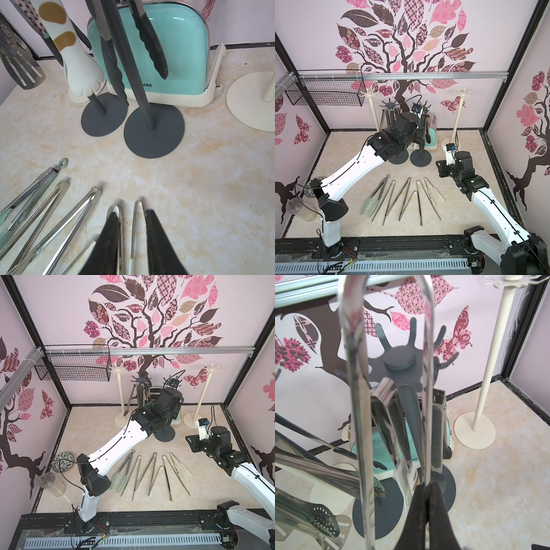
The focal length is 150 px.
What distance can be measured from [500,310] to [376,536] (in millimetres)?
532

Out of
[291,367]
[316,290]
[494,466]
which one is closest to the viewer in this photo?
[316,290]

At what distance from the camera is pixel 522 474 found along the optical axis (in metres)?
0.42

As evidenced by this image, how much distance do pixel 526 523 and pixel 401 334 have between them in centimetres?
55.9

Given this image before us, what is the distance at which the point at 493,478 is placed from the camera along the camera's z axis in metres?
0.42

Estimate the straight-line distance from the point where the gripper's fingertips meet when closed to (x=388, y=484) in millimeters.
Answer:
400

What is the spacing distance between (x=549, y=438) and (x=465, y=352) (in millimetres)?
389

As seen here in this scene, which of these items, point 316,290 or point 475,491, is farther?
point 475,491

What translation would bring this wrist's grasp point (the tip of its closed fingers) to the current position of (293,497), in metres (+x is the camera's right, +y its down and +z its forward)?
(-0.132, 0.036, 0.078)

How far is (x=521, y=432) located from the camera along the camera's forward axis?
486mm

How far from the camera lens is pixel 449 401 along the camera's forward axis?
60.8cm

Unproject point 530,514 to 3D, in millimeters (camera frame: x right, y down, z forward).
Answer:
(296, 237, 367)

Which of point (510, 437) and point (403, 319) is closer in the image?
point (403, 319)

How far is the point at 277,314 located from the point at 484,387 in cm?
46.8

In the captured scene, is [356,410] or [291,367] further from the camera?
[291,367]

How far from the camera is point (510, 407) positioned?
55.0 cm

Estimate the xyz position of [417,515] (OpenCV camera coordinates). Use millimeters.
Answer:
(3, 42, 68)

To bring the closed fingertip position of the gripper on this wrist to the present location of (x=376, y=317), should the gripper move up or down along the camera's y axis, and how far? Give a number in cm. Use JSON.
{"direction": "up", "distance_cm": 26.9}

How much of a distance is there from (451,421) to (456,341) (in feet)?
0.86

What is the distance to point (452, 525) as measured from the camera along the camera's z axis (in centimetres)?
38.5

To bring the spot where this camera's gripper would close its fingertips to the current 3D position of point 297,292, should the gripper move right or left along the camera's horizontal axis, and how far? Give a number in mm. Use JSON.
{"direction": "left", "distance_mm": 212}

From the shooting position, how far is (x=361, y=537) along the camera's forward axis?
0.40 m

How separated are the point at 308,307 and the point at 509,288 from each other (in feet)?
1.26

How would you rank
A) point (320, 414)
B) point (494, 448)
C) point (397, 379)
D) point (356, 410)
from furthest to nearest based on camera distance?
1. point (320, 414)
2. point (494, 448)
3. point (397, 379)
4. point (356, 410)

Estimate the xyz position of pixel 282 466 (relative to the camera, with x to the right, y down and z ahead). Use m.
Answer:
(-0.114, 0.044, 0.147)

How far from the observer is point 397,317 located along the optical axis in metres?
0.40

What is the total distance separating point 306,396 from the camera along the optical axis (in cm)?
46.4
